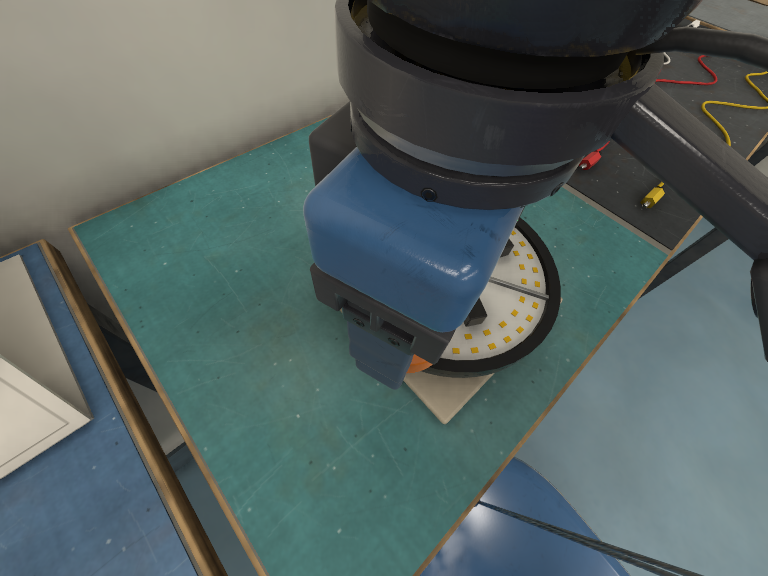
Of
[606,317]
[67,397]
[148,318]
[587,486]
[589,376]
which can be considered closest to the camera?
[67,397]

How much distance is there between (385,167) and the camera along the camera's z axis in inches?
3.06

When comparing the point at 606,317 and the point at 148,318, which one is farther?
the point at 606,317

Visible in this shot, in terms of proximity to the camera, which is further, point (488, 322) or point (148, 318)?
point (148, 318)

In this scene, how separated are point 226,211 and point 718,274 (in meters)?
1.935

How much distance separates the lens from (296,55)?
383 millimetres

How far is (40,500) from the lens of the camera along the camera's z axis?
0.212m

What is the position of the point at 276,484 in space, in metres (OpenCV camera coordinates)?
(-0.074, 0.135, 0.225)

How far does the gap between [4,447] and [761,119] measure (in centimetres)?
96.5

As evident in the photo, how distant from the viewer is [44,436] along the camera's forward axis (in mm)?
220

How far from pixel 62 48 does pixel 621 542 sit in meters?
1.422

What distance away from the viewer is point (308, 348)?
27.6 centimetres

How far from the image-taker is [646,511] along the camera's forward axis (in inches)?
37.00

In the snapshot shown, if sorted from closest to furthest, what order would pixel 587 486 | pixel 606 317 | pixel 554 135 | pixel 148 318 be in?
pixel 554 135
pixel 148 318
pixel 606 317
pixel 587 486

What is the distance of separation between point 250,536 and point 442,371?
0.535ft

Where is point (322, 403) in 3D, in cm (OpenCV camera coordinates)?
(-4.8, 9.0, 25.4)

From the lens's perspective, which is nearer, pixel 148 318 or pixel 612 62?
pixel 612 62

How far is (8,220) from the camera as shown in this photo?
30.5cm

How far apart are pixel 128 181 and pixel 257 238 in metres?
0.161

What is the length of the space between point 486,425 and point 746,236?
8.82 inches

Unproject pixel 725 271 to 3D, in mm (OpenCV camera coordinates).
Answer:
(1490, -72, 1424)

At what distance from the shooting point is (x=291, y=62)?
38.5 cm

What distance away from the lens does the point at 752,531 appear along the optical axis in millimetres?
931
